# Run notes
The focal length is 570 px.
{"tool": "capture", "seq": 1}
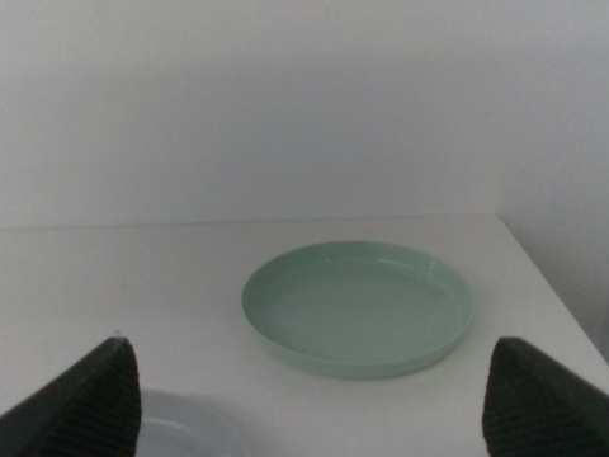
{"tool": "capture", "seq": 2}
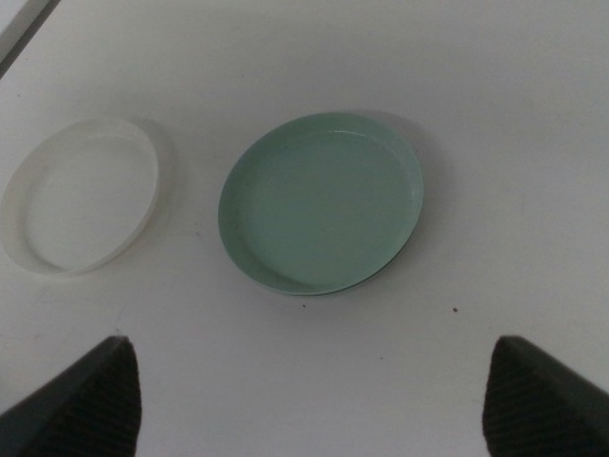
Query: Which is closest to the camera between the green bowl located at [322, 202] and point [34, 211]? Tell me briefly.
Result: The green bowl located at [322, 202] is nearer.
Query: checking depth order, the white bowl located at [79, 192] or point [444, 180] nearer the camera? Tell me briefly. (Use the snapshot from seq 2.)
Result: Point [444, 180] is nearer the lens.
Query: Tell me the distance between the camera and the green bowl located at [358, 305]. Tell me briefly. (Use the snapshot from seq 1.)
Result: It's 496 millimetres away.
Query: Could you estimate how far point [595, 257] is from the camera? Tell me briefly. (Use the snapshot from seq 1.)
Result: Roughly 675 millimetres.
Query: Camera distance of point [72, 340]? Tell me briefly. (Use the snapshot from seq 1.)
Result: Roughly 445 millimetres.
